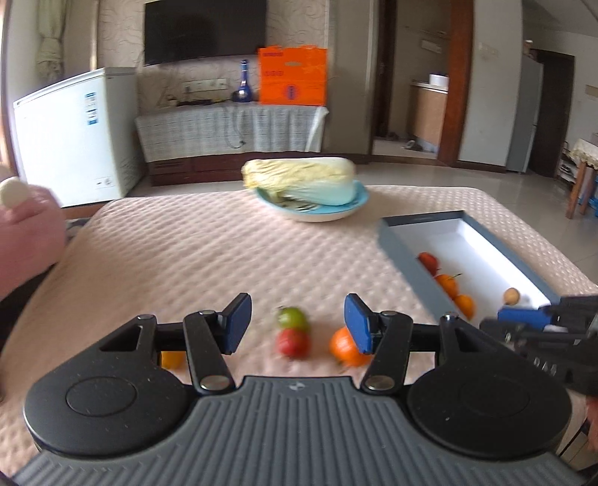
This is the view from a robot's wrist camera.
**Question:** Suppose the red fruit at (x=293, y=343) is pushed on its right side, camera view. Does it slide toward the small orange fruit at (x=445, y=280)?
A. no
B. yes
**Answer:** A. no

**Question:** Which side of the small orange fruit at (x=445, y=280), right or left from the camera's view, is farther from the red fruit at (x=293, y=343) for a hand to reach in?
A. right
B. left
**Answer:** A. right

